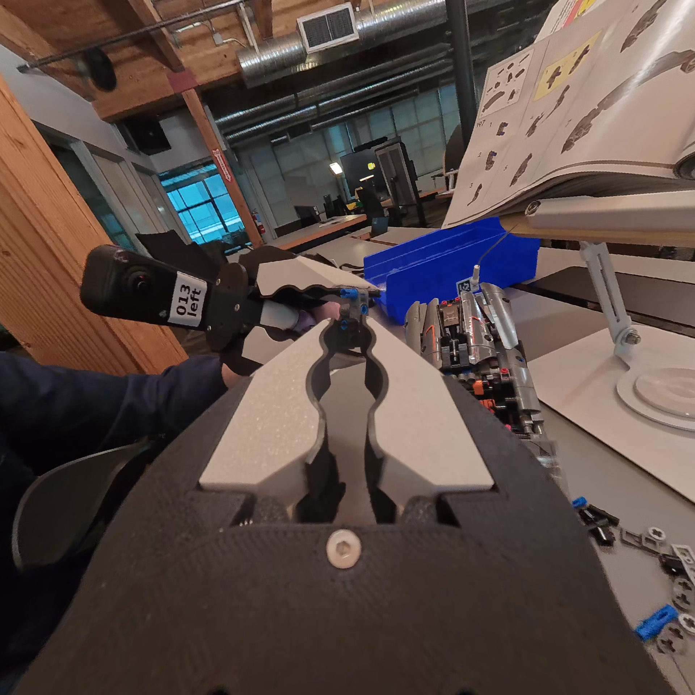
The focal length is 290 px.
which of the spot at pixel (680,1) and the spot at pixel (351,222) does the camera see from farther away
spot at pixel (351,222)
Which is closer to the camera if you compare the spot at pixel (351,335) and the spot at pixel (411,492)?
spot at pixel (411,492)
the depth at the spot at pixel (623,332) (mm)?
298
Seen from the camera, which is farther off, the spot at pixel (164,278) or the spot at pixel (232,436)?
spot at pixel (164,278)
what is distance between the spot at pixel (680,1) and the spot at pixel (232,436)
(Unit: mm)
354
